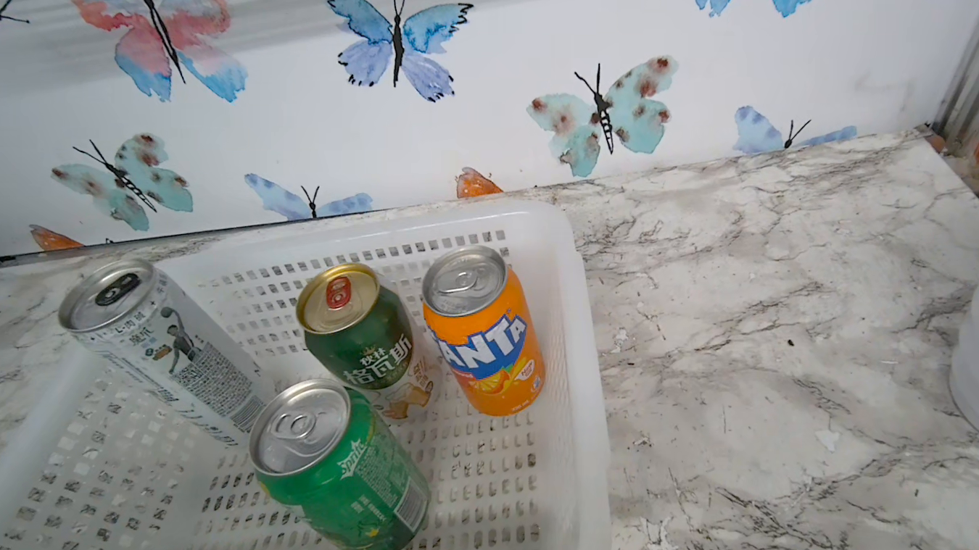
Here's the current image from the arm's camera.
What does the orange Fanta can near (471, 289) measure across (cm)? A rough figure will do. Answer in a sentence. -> The width across the orange Fanta can near (471, 289) works out to 6 centimetres.
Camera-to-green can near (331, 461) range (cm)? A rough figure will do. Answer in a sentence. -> From the look of it, the green can near (331, 461) is 24 centimetres from the camera.
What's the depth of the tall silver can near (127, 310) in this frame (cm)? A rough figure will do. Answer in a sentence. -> From the look of it, the tall silver can near (127, 310) is 28 centimetres from the camera.
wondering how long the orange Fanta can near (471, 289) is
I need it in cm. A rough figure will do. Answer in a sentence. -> The estimated length of the orange Fanta can near (471, 289) is 12 centimetres.
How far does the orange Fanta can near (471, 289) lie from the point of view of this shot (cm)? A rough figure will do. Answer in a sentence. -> Relative to the camera, the orange Fanta can near (471, 289) sits at a depth of 29 centimetres.
